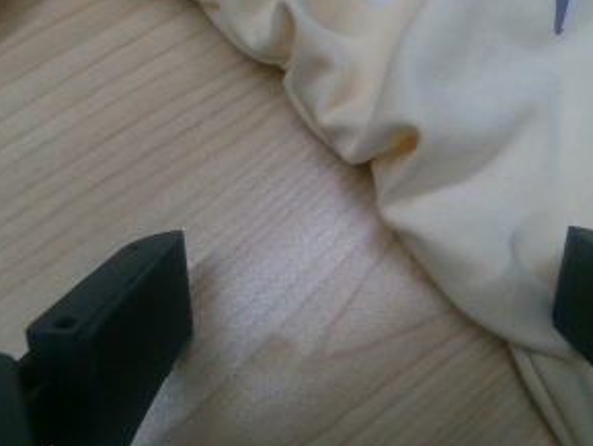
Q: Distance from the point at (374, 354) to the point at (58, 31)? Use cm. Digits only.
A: 12.7
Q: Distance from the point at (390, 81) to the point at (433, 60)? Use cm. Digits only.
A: 1.2
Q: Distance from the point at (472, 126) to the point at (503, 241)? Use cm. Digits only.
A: 2.5
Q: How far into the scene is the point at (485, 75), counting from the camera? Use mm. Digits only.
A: 99
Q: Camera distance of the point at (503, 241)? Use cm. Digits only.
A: 9.0
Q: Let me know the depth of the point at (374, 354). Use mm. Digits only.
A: 99
